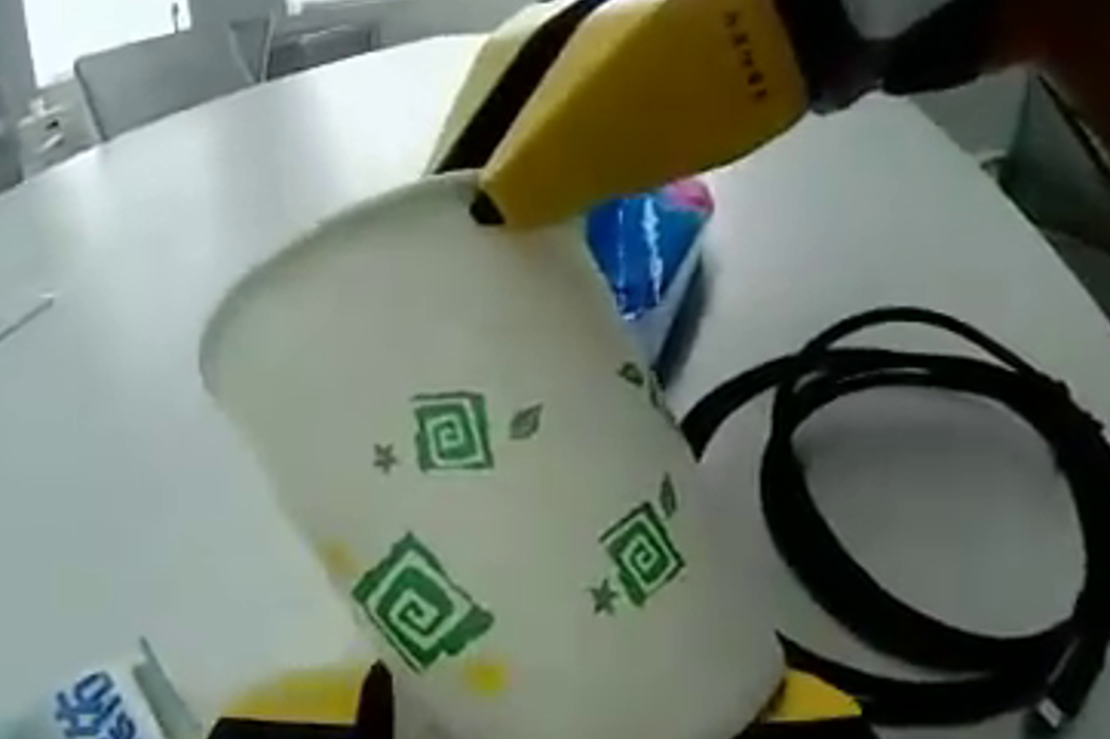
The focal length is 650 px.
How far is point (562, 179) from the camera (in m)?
0.082
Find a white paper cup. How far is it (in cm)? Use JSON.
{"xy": [440, 397], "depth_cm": 7.9}
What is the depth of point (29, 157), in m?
1.843
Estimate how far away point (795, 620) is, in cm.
13.5
